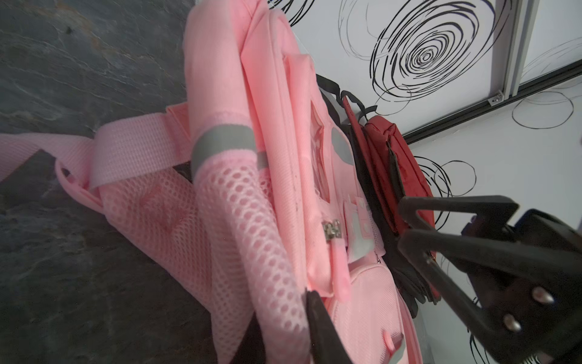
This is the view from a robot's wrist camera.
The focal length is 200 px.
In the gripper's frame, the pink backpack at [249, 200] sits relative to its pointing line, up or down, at 54 millimeters up.
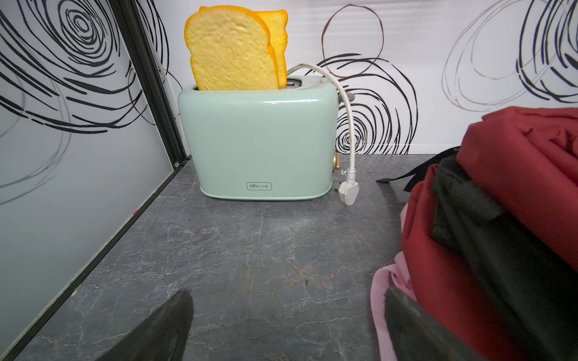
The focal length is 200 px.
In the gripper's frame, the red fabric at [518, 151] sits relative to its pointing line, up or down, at 48 millimeters up.
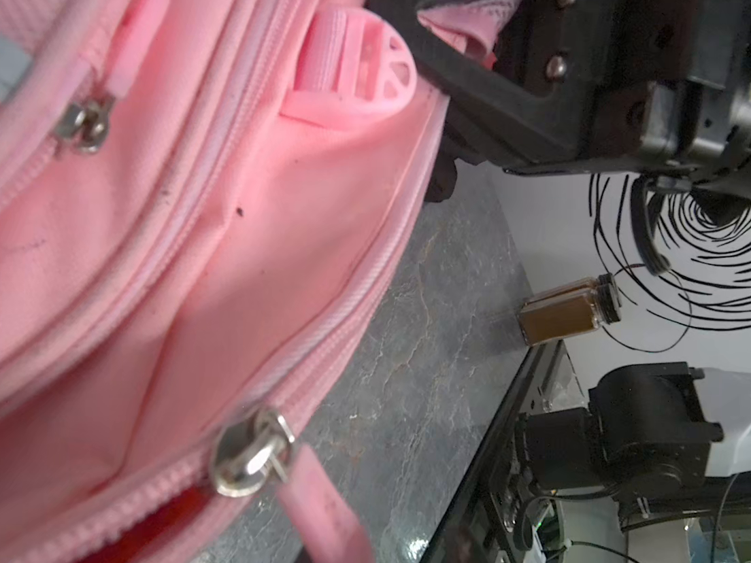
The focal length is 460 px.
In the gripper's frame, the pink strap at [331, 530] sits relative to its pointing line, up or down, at 21 millimeters up.
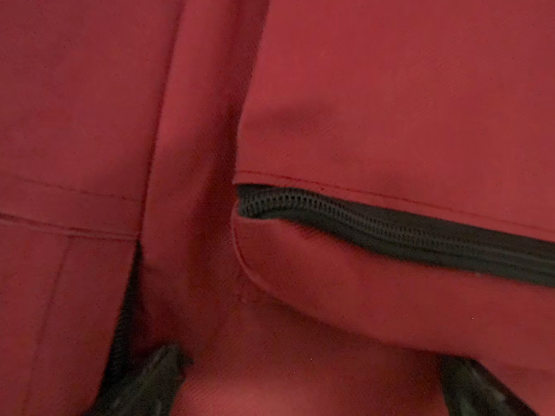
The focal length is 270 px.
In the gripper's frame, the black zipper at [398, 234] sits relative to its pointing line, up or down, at 32 millimeters up.
